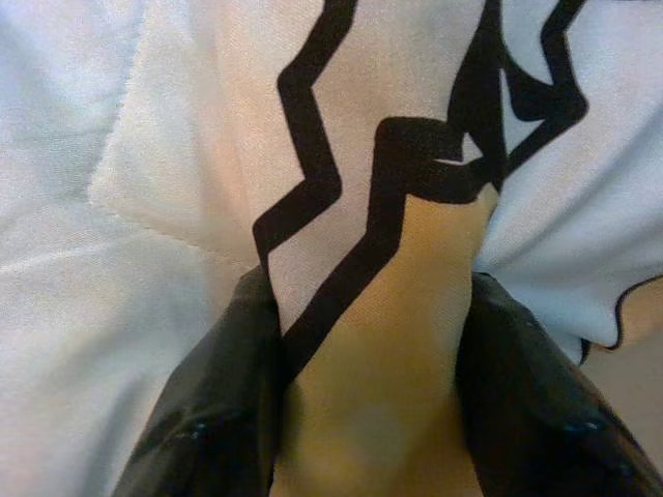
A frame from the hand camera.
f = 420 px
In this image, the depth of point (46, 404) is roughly 8.3 cm.
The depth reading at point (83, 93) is 9.0 cm.
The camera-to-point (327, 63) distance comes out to 6.5 cm.
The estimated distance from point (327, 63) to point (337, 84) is 0.3 cm.
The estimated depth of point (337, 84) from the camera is 6.5 cm.
